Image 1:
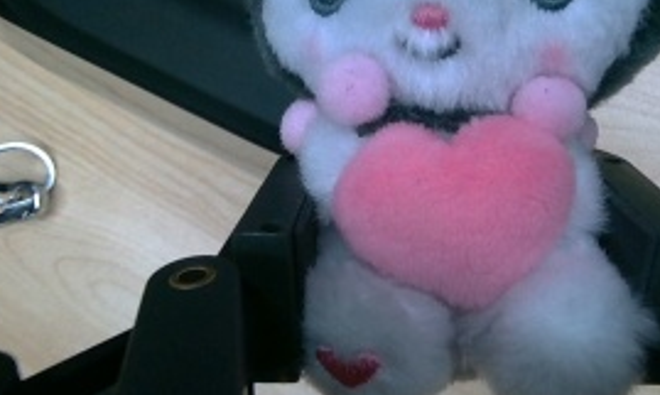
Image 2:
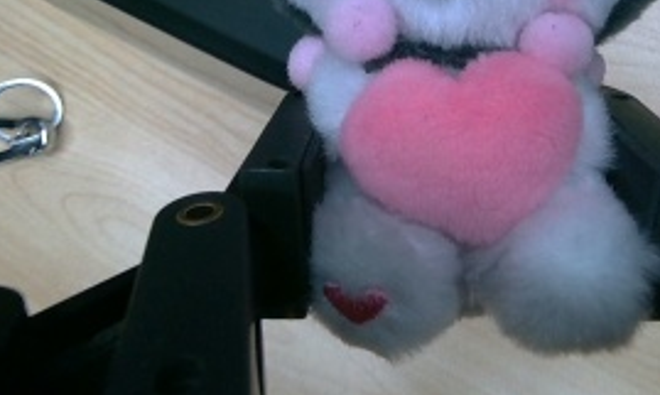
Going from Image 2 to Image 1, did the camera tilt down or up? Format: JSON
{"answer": "up"}

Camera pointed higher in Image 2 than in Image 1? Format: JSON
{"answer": "no"}

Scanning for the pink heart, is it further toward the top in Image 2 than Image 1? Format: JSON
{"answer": "yes"}

